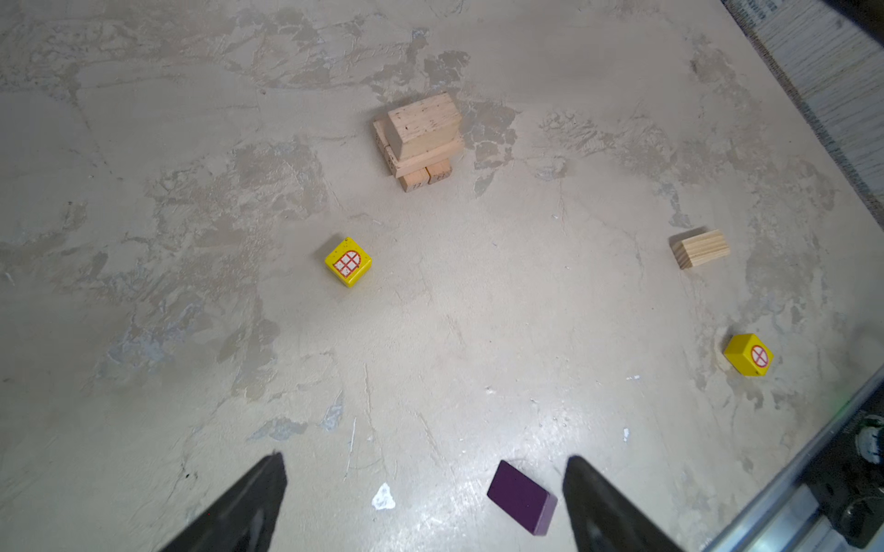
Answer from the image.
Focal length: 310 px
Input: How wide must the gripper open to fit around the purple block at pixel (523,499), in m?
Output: Just about 0.030 meters.
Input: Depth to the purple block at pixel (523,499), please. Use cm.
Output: Maybe 24.1 centimeters.
